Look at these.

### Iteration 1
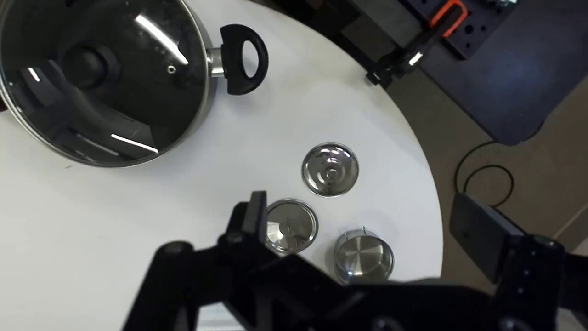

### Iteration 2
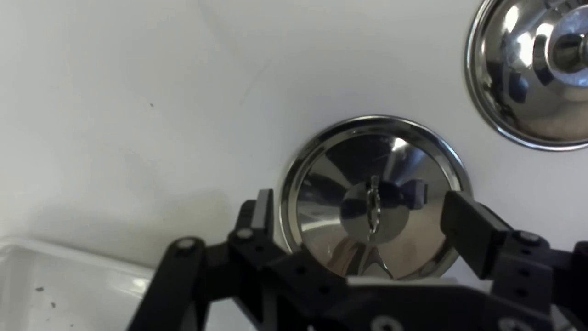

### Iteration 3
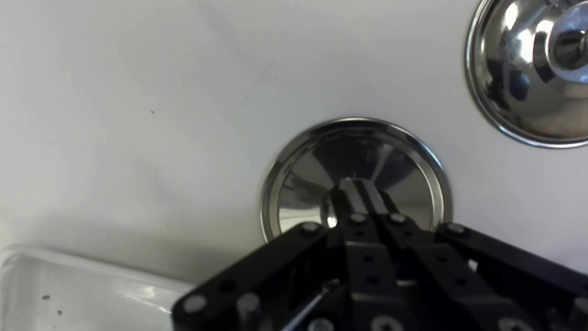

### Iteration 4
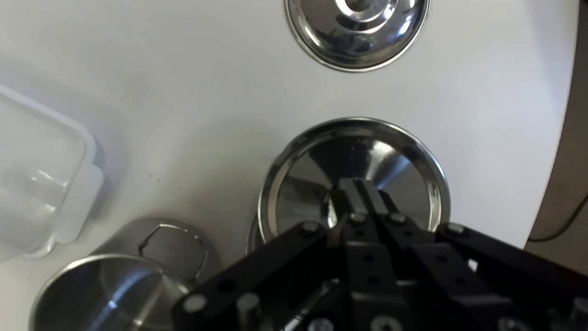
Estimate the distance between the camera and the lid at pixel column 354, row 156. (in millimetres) 180 millimetres.
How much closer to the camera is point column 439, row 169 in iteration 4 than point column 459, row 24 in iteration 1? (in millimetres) 228 millimetres.
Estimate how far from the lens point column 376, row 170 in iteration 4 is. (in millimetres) 180 millimetres.
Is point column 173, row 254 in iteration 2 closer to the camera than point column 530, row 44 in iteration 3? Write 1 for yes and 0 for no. 1
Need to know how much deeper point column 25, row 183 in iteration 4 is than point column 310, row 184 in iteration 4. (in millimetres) 43 millimetres.
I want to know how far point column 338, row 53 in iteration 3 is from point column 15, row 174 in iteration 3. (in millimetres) 197 millimetres.
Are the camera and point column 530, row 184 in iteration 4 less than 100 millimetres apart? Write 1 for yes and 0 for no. 0
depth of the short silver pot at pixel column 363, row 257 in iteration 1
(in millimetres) 552 millimetres.
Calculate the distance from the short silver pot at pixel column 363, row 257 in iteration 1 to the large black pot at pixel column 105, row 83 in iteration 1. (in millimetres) 444 millimetres.
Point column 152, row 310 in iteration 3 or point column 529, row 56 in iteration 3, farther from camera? Point column 152, row 310 in iteration 3.
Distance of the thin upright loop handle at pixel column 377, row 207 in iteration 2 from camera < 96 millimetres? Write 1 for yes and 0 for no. 0
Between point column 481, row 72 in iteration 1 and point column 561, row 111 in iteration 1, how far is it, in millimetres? 1217 millimetres.
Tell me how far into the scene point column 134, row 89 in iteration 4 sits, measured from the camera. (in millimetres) 225 millimetres.
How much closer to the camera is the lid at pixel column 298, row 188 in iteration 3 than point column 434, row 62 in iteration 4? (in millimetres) 40 millimetres.
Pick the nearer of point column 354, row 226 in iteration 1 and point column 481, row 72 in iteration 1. Point column 481, row 72 in iteration 1.
